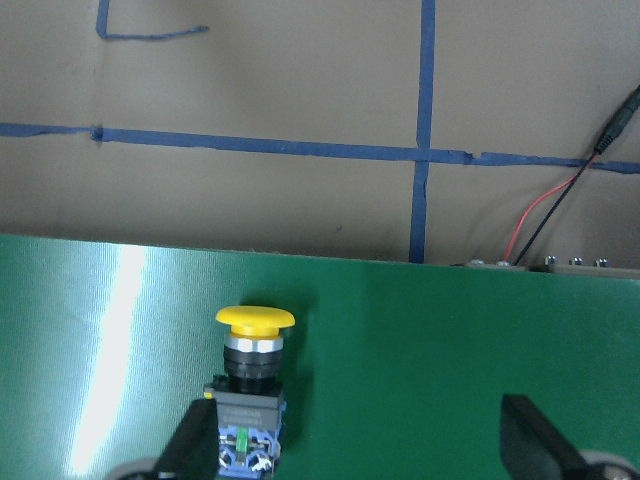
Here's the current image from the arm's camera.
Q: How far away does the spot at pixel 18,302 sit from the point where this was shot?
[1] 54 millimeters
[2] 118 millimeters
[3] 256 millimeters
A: [3]
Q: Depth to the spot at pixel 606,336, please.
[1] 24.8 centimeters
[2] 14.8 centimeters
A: [1]
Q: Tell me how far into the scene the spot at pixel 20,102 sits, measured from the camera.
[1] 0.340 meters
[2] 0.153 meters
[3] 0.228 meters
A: [1]
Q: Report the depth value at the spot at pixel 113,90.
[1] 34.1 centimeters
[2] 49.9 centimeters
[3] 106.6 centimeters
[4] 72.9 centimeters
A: [1]
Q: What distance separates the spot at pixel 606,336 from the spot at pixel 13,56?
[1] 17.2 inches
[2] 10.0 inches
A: [1]
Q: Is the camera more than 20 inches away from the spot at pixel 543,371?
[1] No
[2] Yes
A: [1]
